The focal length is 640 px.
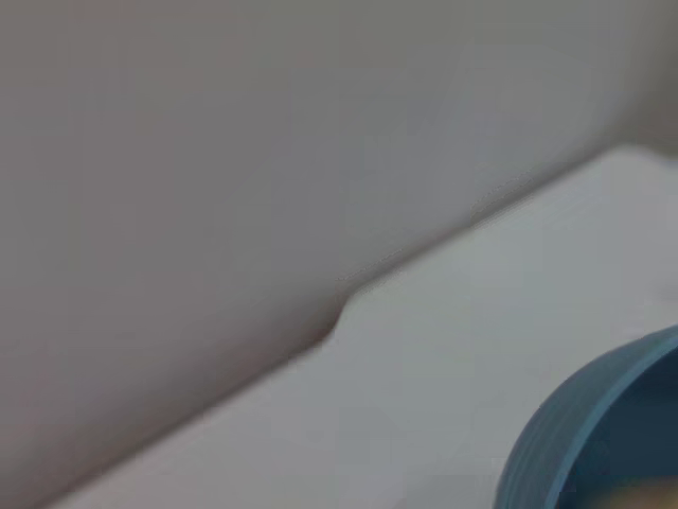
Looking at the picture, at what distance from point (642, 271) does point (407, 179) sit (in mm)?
224

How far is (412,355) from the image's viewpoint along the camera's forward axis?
454 mm

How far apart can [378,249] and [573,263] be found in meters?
0.173

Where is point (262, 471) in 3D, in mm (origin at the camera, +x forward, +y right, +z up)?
(377, -40, -124)

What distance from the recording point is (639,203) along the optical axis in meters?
0.626

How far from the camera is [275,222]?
0.402 meters

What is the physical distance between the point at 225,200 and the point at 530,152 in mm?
330

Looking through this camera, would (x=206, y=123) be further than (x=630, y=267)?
No

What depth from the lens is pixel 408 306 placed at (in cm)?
49.6

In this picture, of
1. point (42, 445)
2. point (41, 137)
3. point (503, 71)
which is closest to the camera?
point (41, 137)

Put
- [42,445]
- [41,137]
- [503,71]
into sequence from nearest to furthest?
1. [41,137]
2. [42,445]
3. [503,71]

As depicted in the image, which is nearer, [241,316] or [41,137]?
[41,137]

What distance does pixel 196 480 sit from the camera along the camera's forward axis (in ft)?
1.219

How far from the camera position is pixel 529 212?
1.997 feet

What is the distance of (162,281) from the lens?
1.203 ft

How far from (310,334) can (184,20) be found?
26.9 cm

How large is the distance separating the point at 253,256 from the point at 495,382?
183mm

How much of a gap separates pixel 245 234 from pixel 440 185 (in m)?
0.187

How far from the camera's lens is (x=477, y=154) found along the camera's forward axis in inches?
20.48

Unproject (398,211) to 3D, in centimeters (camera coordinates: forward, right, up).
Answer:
(48.9, 5.1, 3.5)

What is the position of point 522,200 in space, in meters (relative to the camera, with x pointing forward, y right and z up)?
(0.622, 0.183, 0.054)

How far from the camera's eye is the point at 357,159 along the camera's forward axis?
41.8 cm

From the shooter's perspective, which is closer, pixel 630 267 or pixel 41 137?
pixel 41 137
